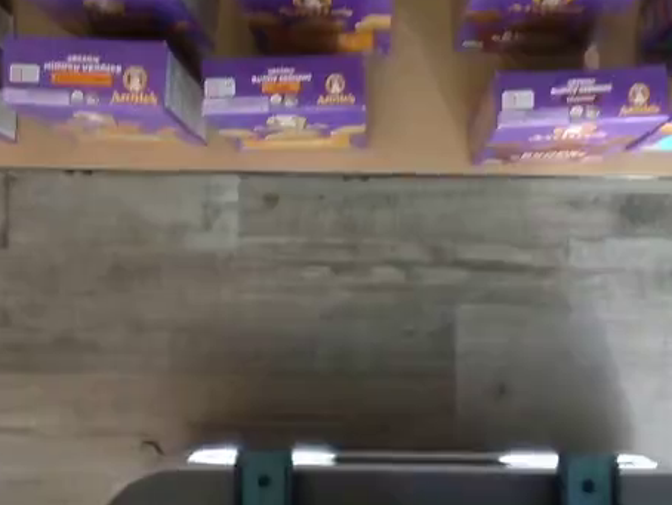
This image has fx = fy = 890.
1. How far does the point at (x=477, y=470) lie from the point of view of this shot? In m, please. Digits only.
0.68
2. How far does the point at (x=130, y=402) lie from the point of view of this shot? In m, please. Digits only.
1.02
3. How far does the point at (x=295, y=92) lie from the point of view of this shot? In m, please. Digits only.
0.74
4. How far does the point at (x=173, y=332) lie from the point of view of this shot? In m, please. Digits only.
1.02
